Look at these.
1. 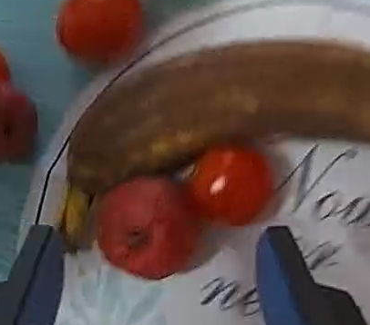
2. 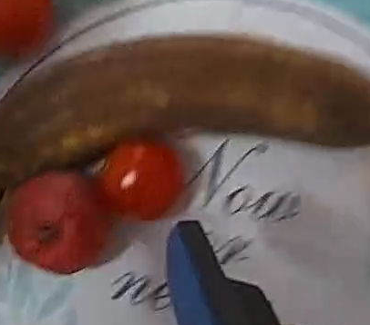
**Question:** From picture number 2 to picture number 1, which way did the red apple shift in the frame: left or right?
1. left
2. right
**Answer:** 2. right

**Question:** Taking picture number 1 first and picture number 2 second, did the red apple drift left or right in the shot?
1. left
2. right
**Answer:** 1. left

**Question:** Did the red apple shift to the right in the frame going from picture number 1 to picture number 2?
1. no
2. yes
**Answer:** 1. no

